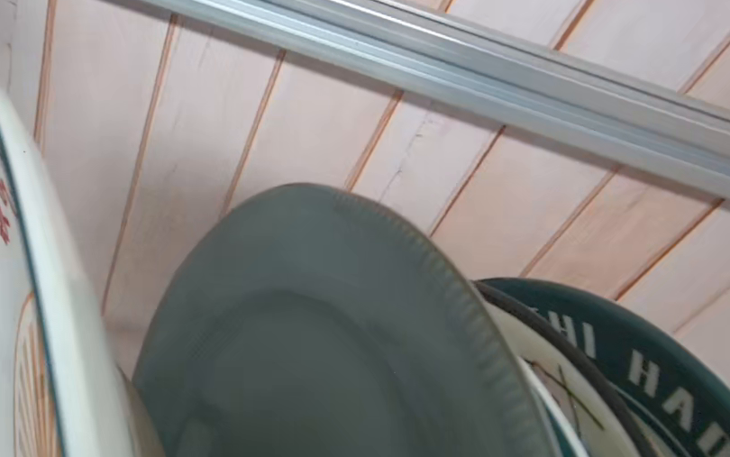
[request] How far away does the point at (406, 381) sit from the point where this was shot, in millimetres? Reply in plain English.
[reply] In this image, the depth of the point at (406, 381) is roughly 139mm.
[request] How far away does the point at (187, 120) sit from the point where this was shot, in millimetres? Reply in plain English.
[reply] In this image, the depth of the point at (187, 120) is roughly 398mm.
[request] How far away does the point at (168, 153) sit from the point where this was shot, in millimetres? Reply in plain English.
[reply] In this image, the depth of the point at (168, 153) is roughly 409mm.
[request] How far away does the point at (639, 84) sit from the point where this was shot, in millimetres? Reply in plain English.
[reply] In this image, the depth of the point at (639, 84) is roughly 398mm.
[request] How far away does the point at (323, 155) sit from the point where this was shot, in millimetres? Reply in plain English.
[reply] In this image, the depth of the point at (323, 155) is roughly 426mm.
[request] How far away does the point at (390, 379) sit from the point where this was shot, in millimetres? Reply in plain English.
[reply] In this image, the depth of the point at (390, 379) is roughly 143mm.
